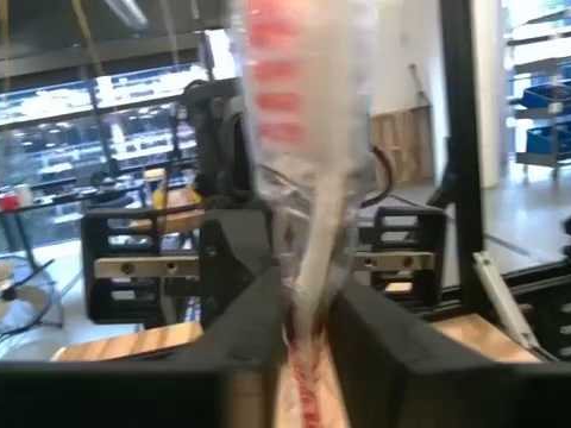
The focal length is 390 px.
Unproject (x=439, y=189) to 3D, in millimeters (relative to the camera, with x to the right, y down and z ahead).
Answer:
(244, -39, 617)

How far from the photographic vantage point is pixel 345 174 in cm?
8.3

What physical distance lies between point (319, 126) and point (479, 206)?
0.612 metres

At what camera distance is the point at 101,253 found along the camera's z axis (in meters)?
0.187

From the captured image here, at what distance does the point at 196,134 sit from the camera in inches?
10.66

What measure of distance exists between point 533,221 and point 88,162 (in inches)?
169.70

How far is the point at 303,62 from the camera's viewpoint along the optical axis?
0.255 feet

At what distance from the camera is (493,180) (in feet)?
14.583

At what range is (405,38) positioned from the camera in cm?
457.3

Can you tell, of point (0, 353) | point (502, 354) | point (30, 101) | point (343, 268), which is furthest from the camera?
point (30, 101)

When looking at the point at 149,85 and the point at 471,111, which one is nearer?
the point at 471,111

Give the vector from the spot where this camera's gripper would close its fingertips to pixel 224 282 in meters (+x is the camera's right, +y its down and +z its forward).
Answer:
(-0.035, 0.011, 0.067)

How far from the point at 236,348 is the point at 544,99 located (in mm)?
4968

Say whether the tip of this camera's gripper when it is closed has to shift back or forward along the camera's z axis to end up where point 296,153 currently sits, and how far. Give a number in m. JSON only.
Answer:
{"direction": "back", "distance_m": 0.025}

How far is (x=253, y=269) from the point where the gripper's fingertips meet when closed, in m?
0.064

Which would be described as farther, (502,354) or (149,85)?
(149,85)

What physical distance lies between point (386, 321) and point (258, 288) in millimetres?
30

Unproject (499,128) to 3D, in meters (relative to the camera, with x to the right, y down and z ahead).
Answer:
(2.318, -0.925, 4.243)

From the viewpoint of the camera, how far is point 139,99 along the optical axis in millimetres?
3969

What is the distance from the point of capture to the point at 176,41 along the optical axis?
13.008 feet

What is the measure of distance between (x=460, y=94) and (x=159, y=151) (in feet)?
12.679

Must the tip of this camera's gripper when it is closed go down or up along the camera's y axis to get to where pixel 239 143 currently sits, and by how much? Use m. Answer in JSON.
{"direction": "up", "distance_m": 0.068}

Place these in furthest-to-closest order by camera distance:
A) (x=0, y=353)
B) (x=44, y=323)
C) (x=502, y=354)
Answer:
1. (x=44, y=323)
2. (x=0, y=353)
3. (x=502, y=354)

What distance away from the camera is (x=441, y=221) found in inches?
8.04

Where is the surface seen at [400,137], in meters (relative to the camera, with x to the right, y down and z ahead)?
(1.428, -0.957, 4.860)

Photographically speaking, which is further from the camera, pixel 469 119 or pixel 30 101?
pixel 30 101

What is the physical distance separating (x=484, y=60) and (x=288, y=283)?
473.0 centimetres
